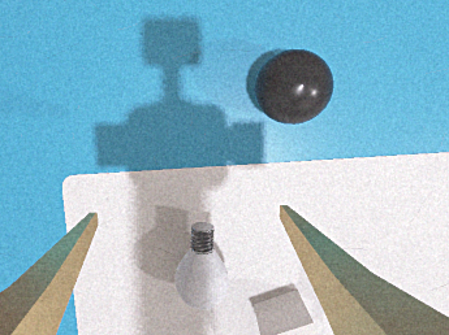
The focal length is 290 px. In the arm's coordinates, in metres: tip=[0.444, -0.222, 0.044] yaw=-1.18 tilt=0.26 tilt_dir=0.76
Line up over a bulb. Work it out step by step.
Bulb: at (202, 270)
Spot straight below the gripper: (199, 167)
Gap right in the picture ≈ 0.001 m
Gap up in the picture ≈ -0.063 m
Picture right, in the arm's axes = (cos(yaw), sin(yaw)) = (cos(-1.18), sin(-1.18)) = (0.381, -0.925)
Picture up, in the arm's axes = (-sin(yaw), cos(yaw)) = (0.925, 0.381)
Move = gap right * picture right + gap up * picture up = 0.001 * (0.381, -0.925) + (-0.063) * (0.925, 0.381) = (-0.058, -0.025) m
New position = tip + move = (0.444, -0.222) + (-0.058, -0.025) = (0.386, -0.247) m
Distance to move = sqrt((-0.058)^2 + (-0.025)^2) = 0.063 m
Lined up before moving (within 0.02 m)? 0.063 >= 0.02, so no
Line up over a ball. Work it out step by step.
Ball: at (293, 86)
Spot straight below the gripper: (199, 167)
Gap right in the picture ≈ 0.057 m
Gap up in the picture ≈ 0.055 m
Picture right, in the arm's axes = (cos(yaw), sin(yaw)) = (cos(-1.18), sin(-1.18)) = (0.381, -0.925)
Picture up, in the arm's axes = (-sin(yaw), cos(yaw)) = (0.925, 0.381)
Move = gap right * picture right + gap up * picture up = 0.057 * (0.381, -0.925) + 0.055 * (0.925, 0.381) = (0.073, -0.032) m
New position = tip + move = (0.444, -0.222) + (0.073, -0.032) = (0.517, -0.254) m
Distance to move = sqrt(0.073^2 + (-0.032)^2) = 0.080 m
Lined up before moving (within 0.02 m)? 0.080 >= 0.02, so no
